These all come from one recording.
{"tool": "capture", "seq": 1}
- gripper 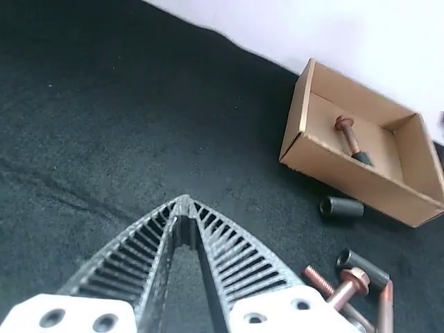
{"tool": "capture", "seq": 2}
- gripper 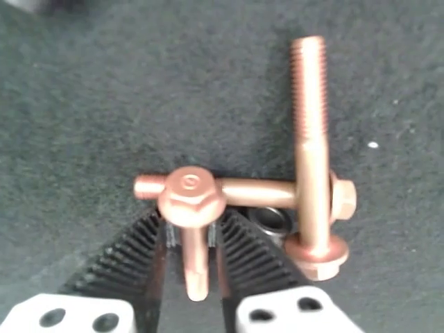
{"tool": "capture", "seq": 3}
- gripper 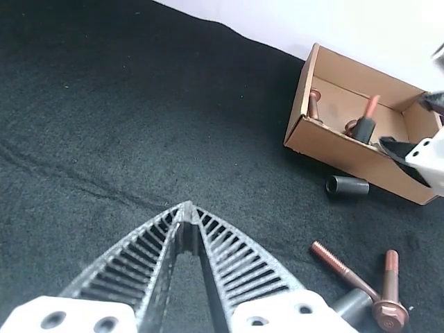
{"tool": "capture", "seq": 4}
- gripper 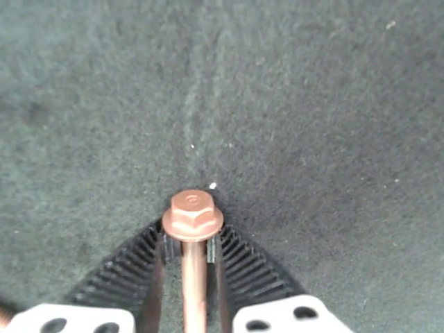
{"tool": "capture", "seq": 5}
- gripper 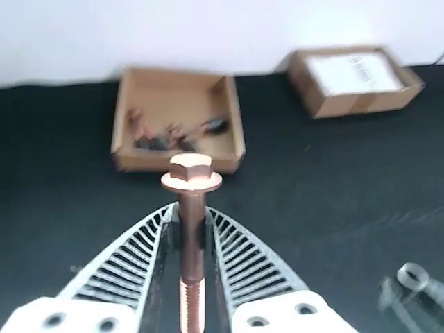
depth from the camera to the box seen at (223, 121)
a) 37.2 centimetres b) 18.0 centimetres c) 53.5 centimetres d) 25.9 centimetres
c

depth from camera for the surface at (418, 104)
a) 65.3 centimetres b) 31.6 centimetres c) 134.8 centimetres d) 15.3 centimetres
a

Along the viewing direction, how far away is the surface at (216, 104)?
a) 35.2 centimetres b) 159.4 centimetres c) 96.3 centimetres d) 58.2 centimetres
d

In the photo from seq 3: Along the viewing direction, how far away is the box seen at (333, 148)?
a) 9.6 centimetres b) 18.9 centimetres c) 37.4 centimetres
c

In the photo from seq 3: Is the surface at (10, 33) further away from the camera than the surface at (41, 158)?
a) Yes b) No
a

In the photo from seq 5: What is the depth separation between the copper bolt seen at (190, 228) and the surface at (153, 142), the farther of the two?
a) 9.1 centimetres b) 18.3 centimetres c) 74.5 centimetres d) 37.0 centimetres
d

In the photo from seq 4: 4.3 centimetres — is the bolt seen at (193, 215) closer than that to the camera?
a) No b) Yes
a

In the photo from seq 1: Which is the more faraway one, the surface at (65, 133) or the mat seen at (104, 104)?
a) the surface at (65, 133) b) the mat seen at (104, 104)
b

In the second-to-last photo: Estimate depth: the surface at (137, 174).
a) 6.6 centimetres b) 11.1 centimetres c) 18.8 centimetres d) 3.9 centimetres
b

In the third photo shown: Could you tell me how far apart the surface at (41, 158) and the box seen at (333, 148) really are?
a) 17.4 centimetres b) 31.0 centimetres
b

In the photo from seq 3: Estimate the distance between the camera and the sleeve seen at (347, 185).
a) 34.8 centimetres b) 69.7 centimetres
a

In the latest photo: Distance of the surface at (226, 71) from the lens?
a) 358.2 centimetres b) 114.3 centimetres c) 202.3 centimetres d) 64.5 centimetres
d

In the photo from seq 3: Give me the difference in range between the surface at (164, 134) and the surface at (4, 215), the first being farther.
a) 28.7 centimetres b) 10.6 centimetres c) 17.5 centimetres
b

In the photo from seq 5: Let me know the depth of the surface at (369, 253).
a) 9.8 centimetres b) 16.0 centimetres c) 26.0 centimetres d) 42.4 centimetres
d

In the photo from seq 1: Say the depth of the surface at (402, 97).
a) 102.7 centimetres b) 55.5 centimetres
b

